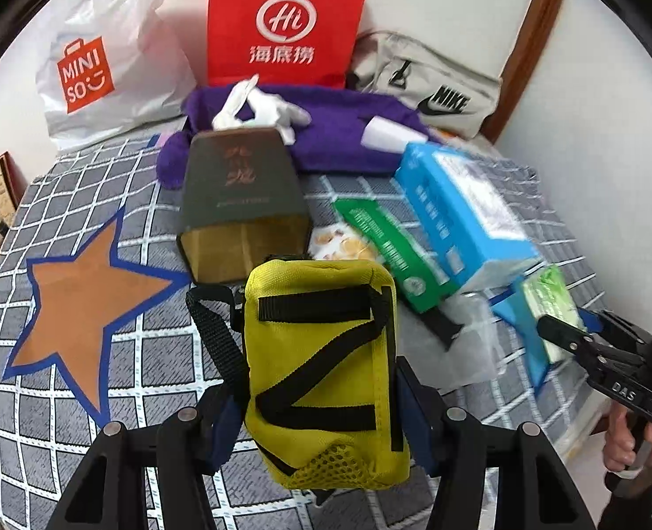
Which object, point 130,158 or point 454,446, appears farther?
point 130,158

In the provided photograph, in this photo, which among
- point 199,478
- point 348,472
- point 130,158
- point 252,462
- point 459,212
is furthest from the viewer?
point 130,158

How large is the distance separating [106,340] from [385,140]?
361 mm

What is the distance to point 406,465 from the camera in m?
0.08

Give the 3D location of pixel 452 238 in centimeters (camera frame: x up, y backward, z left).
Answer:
(2.5, -21.8, -11.0)

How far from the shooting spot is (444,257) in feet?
0.77

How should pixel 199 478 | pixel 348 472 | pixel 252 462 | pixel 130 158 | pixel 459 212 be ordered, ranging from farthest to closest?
1. pixel 130 158
2. pixel 459 212
3. pixel 252 462
4. pixel 348 472
5. pixel 199 478

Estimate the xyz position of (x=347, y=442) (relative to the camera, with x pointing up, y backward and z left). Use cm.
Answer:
(-6.2, -8.1, -0.8)

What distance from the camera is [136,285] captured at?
166 millimetres

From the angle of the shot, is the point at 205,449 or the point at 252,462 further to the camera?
the point at 252,462

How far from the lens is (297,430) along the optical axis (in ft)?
0.28

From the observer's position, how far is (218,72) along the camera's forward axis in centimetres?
32.3

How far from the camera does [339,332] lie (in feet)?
0.35

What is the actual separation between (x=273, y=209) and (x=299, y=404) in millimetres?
103

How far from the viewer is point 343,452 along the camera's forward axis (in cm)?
7.9

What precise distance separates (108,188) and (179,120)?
168mm

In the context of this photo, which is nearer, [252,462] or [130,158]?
[252,462]

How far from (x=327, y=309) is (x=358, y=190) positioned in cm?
19.5

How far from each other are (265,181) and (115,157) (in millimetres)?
263

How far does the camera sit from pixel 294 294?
11.2 centimetres

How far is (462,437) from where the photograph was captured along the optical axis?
2.27 inches

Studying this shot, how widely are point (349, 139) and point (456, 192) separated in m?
0.18

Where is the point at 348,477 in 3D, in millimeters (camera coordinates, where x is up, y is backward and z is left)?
(-78, -78, -9)
